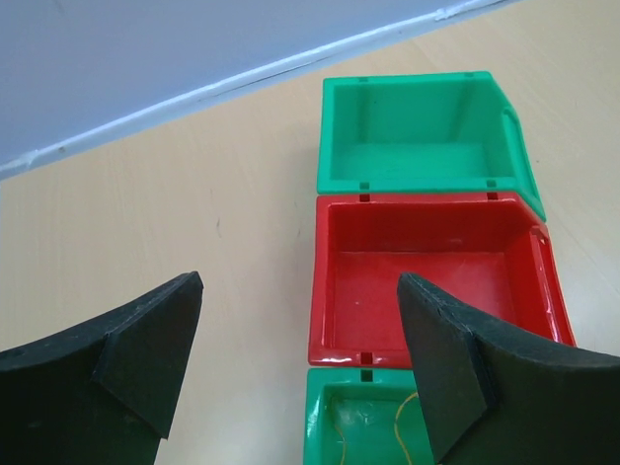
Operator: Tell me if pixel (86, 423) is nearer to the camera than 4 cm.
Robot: Nope
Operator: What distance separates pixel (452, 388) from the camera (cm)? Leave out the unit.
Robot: 9.5
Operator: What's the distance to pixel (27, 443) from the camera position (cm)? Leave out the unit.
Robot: 6.4
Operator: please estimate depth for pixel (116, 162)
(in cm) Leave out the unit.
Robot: 42.6
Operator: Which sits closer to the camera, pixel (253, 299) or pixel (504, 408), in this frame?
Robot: pixel (504, 408)
